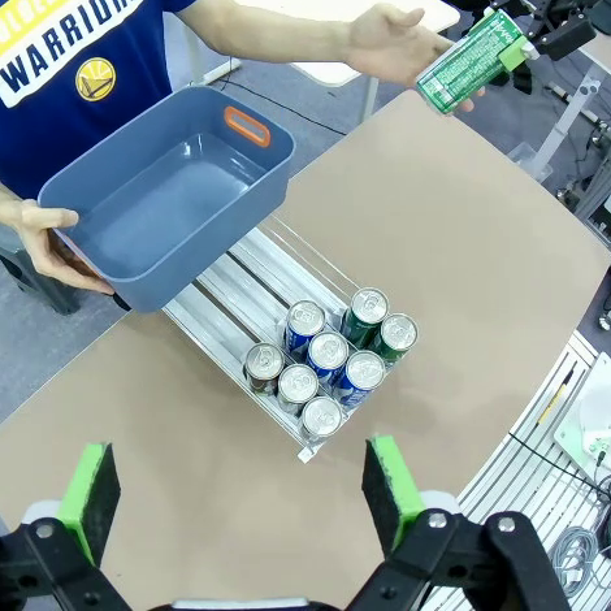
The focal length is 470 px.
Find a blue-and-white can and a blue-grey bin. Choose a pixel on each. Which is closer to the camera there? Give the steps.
Blue-and-white can: at (364, 373), depth ≈ 57.8 cm
Blue-grey bin: at (174, 187), depth ≈ 65.3 cm
Depths: 57.8 < 65.3
Closer: blue-and-white can
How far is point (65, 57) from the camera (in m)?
0.554
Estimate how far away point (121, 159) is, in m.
0.608
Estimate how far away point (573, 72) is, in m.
2.233
